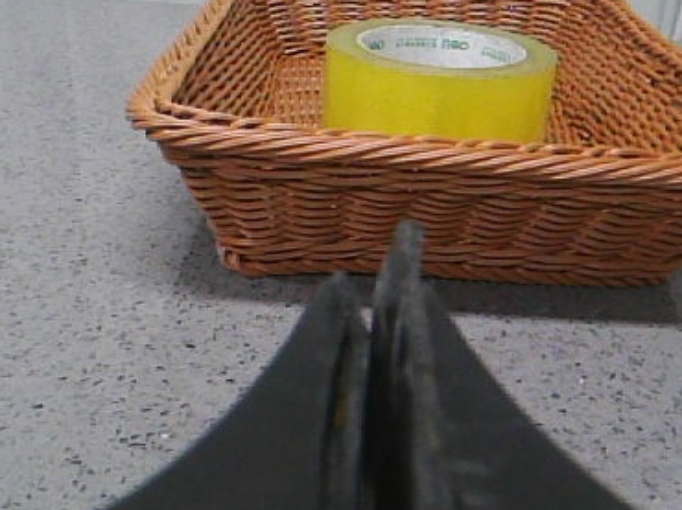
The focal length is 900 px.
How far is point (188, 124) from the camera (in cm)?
29.3
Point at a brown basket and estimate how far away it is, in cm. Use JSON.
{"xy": [658, 155], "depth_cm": 30.3}
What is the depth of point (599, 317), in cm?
33.0
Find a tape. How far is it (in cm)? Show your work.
Location: (400, 76)
Edge pixels: (327, 71), (551, 84)
Apparent size = √((551 − 327)² + (84 − 71)²) = 224 px
Physical size ≈ 10.3 cm
Distance = focal length × physical size ÷ apparent size = 900 × 10.3 ÷ 224 = 41.4 cm
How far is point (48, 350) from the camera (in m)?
0.29
